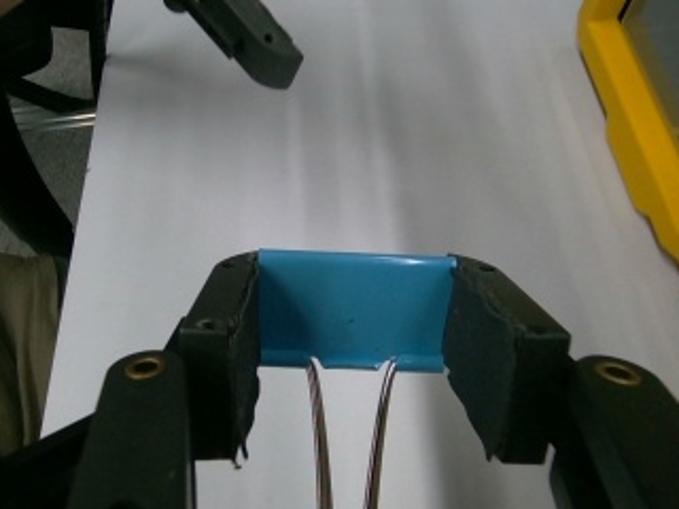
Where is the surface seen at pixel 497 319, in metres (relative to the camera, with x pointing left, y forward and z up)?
(-0.025, 0.076, -0.010)

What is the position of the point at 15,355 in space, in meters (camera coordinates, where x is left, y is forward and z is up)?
(0.229, 0.307, -0.071)

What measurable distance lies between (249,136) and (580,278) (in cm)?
19.9

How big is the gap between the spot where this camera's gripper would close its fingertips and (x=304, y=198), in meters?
0.155

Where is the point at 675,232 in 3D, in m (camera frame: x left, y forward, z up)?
(-0.150, 0.216, 0.010)

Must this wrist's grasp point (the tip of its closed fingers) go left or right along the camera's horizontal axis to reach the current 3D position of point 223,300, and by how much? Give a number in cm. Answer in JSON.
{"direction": "left", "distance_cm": 2.0}

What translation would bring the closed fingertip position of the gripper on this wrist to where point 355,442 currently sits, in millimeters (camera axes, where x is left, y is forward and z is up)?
(-6, 91, -74)

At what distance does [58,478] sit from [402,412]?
16.7 centimetres

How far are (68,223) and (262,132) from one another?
0.317 m

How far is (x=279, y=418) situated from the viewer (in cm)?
21.0

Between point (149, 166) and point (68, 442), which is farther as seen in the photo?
point (149, 166)

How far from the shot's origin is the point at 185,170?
27.5 centimetres

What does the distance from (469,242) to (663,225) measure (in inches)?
3.34

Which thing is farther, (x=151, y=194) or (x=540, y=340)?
(x=151, y=194)

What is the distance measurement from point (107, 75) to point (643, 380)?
0.354 metres

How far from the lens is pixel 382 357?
0.322 feet

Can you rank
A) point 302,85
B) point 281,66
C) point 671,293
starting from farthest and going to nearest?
point 302,85 > point 671,293 > point 281,66

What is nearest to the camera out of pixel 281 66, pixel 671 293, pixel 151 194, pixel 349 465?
pixel 281 66

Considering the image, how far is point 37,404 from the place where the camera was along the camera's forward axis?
0.293 metres

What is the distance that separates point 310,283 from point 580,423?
2.01 inches

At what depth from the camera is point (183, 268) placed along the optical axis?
9.69 inches

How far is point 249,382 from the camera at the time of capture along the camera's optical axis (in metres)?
0.082

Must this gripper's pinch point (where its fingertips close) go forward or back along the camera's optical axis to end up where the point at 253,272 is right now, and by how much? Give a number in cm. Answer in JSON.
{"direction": "back", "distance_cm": 2.3}

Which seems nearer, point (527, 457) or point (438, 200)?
point (527, 457)

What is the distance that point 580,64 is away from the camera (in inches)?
11.44

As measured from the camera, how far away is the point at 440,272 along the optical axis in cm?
9.4

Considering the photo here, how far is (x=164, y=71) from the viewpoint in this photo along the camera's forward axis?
12.36 inches
